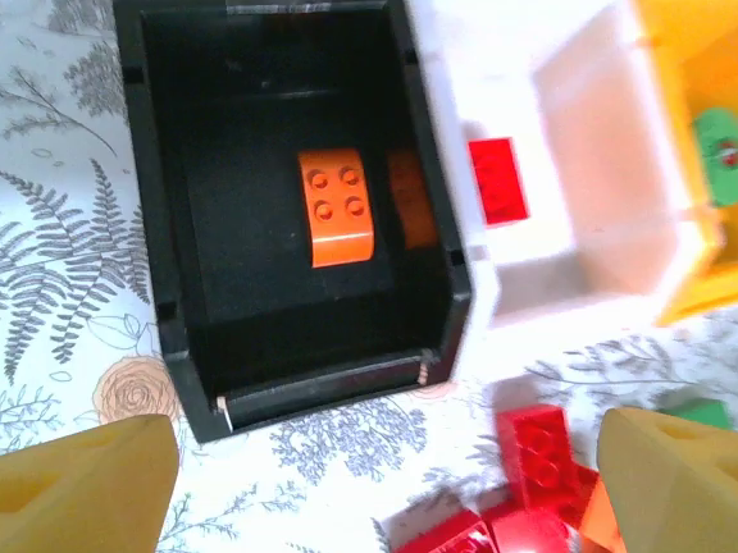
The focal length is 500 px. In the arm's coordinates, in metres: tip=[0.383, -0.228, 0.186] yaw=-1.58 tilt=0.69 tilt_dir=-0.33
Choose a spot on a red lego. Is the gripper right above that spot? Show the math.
Red lego: at (492, 155)
Where the gripper would land: (310, 388)
Error right in the picture ≈ 0.099 m
Error up in the picture ≈ 0.122 m
Picture right, in the arm's axes = (cos(yaw), sin(yaw)) = (cos(-1.58), sin(-1.58)) = (-0.009, -1.000)
Picture up, in the arm's axes = (-sin(yaw), cos(yaw)) = (1.000, -0.009)
Move = error right × picture right + error up × picture up = 0.099 × (-0.009, -1.000) + 0.122 × (1.000, -0.009) = (0.121, -0.100) m
Target = tip + move = (0.383, -0.228) + (0.121, -0.100) = (0.504, -0.328) m
Distance to move = √(0.121² + (-0.100)²) = 0.157 m
Lined up (within 0.02 m)? 0.157 ≥ 0.02, so no
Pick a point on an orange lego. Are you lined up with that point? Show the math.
Orange lego: at (338, 209)
Where the gripper would land: (310, 388)
Error right in the picture ≈ 0.015 m
Error up in the picture ≈ 0.087 m
Picture right, in the arm's axes = (cos(yaw), sin(yaw)) = (cos(-1.58), sin(-1.58)) = (-0.009, -1.000)
Picture up, in the arm's axes = (-sin(yaw), cos(yaw)) = (1.000, -0.009)
Move = error right × picture right + error up × picture up = 0.015 × (-0.009, -1.000) + 0.087 × (1.000, -0.009) = (0.087, -0.016) m
Target = tip + move = (0.383, -0.228) + (0.087, -0.016) = (0.470, -0.244) m
Distance to move = √(0.087² + (-0.016)²) = 0.088 m
Lined up (within 0.02 m)? 0.088 ≥ 0.02, so no
